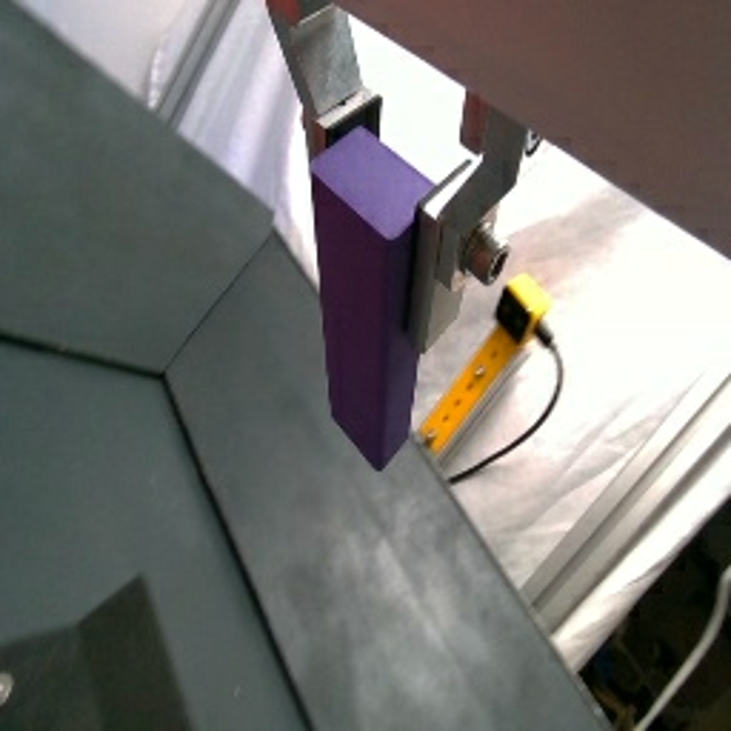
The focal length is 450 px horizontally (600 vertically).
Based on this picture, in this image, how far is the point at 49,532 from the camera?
0.972 feet

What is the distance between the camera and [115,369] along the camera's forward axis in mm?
449

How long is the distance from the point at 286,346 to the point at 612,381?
36.6 cm

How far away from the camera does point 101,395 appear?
0.41m

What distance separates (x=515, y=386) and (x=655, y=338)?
15.1 centimetres

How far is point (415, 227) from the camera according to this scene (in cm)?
11.3

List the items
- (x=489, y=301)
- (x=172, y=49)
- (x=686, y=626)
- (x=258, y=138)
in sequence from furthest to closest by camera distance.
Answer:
1. (x=686, y=626)
2. (x=172, y=49)
3. (x=258, y=138)
4. (x=489, y=301)

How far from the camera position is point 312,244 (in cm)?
66.9

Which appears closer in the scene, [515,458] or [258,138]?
[515,458]

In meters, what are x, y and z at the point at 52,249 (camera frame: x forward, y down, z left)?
(0.389, -0.078, 0.267)

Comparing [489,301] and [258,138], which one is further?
[258,138]

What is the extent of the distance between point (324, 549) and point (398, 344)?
1.004 ft

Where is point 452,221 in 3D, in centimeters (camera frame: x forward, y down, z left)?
(10.5, -2.6, -2.2)

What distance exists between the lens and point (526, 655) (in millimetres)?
390

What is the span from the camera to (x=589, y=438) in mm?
490

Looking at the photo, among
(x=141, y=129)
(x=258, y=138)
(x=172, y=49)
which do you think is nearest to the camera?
(x=141, y=129)

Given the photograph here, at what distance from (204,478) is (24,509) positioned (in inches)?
6.35

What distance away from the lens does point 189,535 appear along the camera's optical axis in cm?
38.7

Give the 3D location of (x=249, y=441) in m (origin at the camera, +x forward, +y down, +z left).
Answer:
(0.458, 0.056, 0.109)

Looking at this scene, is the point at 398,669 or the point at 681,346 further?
the point at 681,346

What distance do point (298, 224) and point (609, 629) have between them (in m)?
0.55

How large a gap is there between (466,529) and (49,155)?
0.46 meters

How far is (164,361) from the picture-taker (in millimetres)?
488
